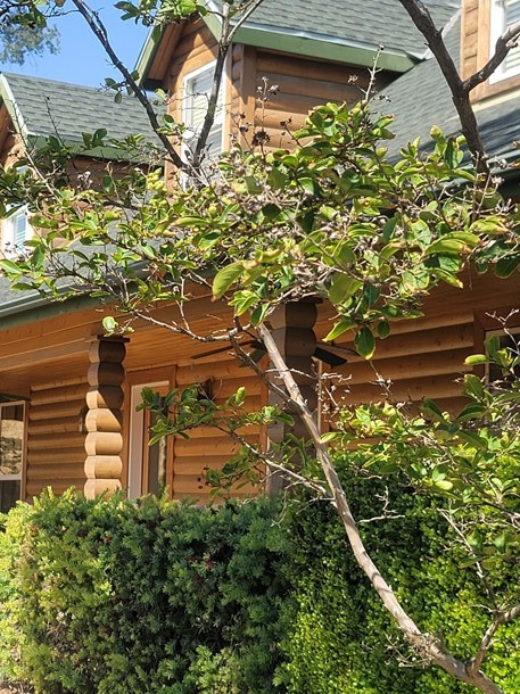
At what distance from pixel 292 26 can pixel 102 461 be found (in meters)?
4.88

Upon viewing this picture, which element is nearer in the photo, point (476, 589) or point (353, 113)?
point (353, 113)

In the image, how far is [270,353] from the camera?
4847mm

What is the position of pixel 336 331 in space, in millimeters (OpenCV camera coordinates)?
(206, -41, 3275)

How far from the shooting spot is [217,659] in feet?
24.9

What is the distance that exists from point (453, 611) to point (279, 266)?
3.05 meters

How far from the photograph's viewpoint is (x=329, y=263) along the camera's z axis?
3.12 meters

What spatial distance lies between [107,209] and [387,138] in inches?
66.8

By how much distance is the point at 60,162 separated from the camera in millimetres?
5452

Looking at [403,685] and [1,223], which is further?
[1,223]

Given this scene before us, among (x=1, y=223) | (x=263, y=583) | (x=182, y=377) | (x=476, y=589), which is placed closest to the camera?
(x=476, y=589)

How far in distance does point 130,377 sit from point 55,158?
1180 centimetres

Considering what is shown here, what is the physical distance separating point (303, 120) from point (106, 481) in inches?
164

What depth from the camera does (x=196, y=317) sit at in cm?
999

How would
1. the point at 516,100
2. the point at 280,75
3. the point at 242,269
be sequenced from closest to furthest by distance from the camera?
the point at 242,269 < the point at 516,100 < the point at 280,75

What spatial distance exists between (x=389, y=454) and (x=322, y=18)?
9509 millimetres

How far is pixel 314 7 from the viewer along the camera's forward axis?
1341cm

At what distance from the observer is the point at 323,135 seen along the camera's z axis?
3.42m

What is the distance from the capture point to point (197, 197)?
15.9 ft

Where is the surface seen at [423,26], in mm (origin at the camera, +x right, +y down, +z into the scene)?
(508, -994, 3786)

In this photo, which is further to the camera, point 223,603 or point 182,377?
point 182,377

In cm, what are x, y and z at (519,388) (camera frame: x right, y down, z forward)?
(84, 13, 392)

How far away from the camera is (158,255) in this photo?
516 centimetres
